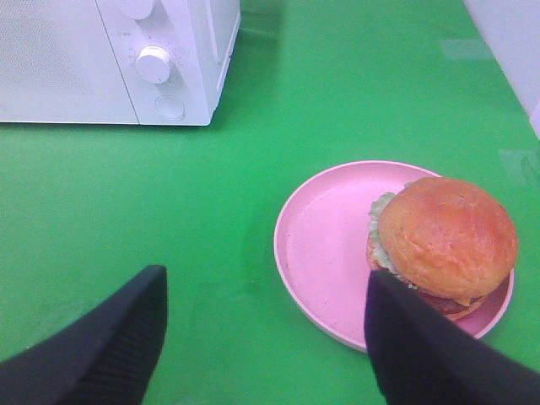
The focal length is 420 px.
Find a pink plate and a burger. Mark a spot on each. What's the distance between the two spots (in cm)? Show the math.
Pink plate: pixel (325, 249), depth ≈ 40.9 cm
Burger: pixel (443, 240), depth ≈ 30.6 cm
Gap in the image plane ≈ 7.5 cm
Depth gap = 40.9 - 30.6 = 10.3 cm
Distance = sqrt(gap in the image plane^2 + depth gap^2) = sqrt(7.5^2 + 10.3^2) = 12.7 cm
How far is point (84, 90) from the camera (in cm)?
49.6
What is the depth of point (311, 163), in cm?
49.2
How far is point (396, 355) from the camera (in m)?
0.100
